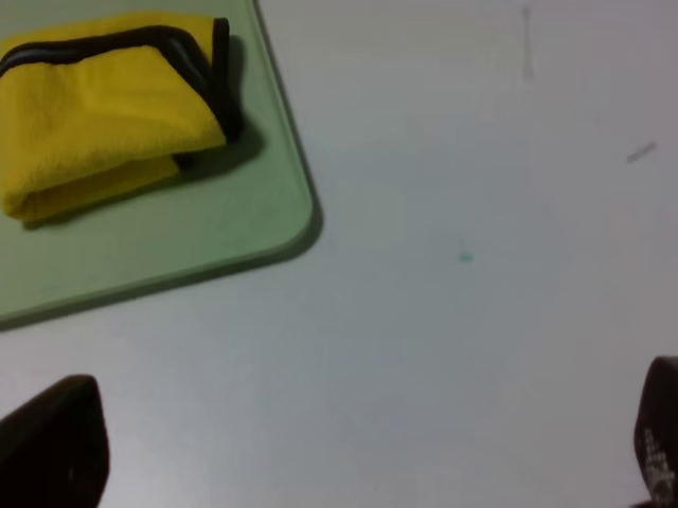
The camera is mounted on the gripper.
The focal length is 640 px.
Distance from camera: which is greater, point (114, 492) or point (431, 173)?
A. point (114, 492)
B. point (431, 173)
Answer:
B
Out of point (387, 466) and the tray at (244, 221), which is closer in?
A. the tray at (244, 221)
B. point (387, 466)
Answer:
B
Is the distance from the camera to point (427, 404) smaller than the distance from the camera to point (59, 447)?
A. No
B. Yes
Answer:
A
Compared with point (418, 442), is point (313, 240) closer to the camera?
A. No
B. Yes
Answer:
A
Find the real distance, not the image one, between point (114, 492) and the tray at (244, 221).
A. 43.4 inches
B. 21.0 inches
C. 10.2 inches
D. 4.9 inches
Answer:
C
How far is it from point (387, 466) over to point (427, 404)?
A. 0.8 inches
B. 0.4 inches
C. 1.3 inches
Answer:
C
